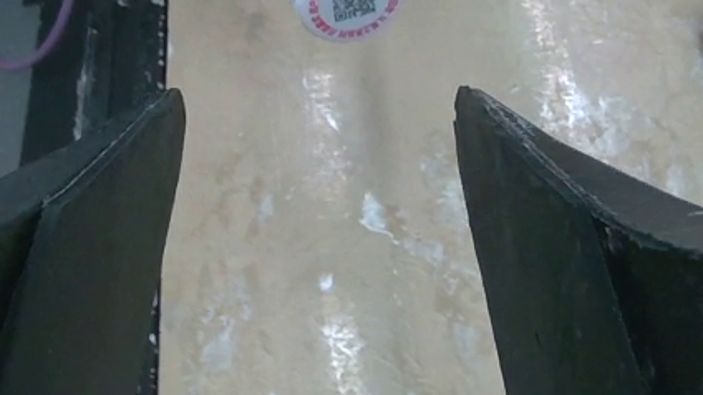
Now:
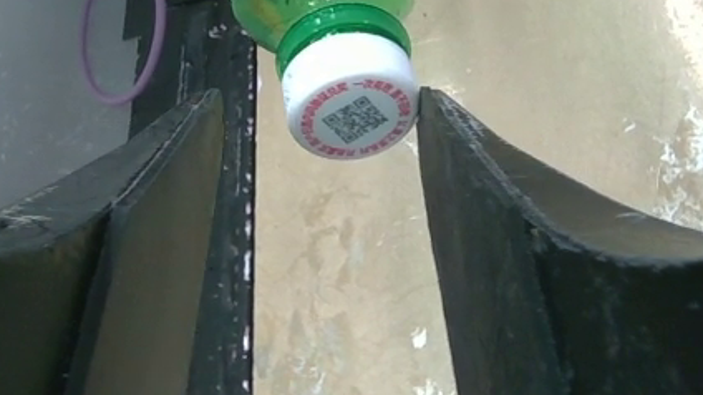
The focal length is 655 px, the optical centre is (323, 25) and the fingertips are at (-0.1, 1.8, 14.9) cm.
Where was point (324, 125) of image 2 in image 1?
[329, 1]
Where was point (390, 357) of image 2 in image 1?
[298, 301]
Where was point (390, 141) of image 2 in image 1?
[373, 30]
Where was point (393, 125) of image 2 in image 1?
[380, 12]
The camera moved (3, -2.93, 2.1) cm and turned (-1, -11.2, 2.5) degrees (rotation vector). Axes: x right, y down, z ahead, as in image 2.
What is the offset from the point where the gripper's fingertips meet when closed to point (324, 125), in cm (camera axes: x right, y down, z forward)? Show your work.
Match in image 1: (329, 1)
Lens distortion: small
With the camera's turn undone = (329, 1) rotated by (1, 11.2, -2.5) degrees = (458, -14)
Shift in y = -14 - 125 = -139 px
Pixels from centre = -14 - 25 = -39 px
Depth = (focal length * move down - pixels from centre * move ahead) / shift = (655 * (-2.93) - (-39) * 2.1) / (-139) = (-1919.15 - (-81.9)) / (-139) = -1837.25 / (-139) = 13.2 cm
Right of the camera = (x - centre x) * depth / focal length = (324 - 323) * 13.2 / 655 = 0.0 cm
Down from the camera = (y - centre y) * depth / focal length = (125 - 25) * 13.2 / 655 = 2.0 cm
From the fingertips = (right, down, depth) - fingertips = (0.0, 2.0, 13.2) - (-0.1, 1.8, 14.9) = (0.1, 0.2, -1.7) cm
Would closing now pinch that exact spot? maybe
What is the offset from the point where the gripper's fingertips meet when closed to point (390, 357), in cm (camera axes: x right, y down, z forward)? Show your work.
Match in image 1: (298, 301)
Lens distortion: small
With the camera's turn undone = (298, 301) rotated by (1, 11.2, -2.5) degrees = (439, 289)
Shift in y = 289 - 357 = -68 px
Pixels from centre = 289 - 25 = 264 px
Depth = (focal length * move down - pixels from centre * move ahead) / shift = (655 * (-2.93) - 264 * 2.1) / (-68) = (-1919.15 - 554.4) / (-68) = -2473.55 / (-68) = 36.4 cm
Right of the camera ≈ 3.8 cm
Down from the camera ≈ 18.7 cm
From the fingertips = (right, down, depth) - fingertips = (3.8, 18.7, 36.4) - (-0.1, 1.8, 14.9) = (3.9, 16.9, 21.5) cm
Would closing now pinch that exact spot? no
